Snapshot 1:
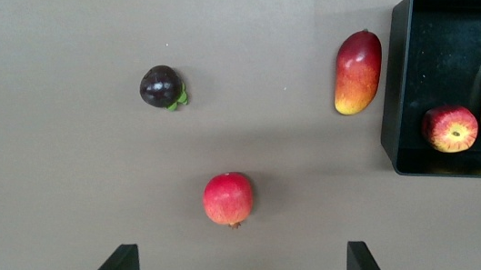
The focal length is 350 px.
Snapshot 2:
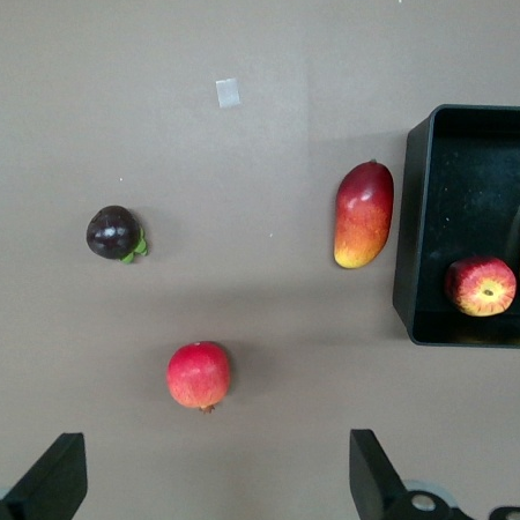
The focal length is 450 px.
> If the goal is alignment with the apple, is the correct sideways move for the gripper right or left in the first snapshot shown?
Right.
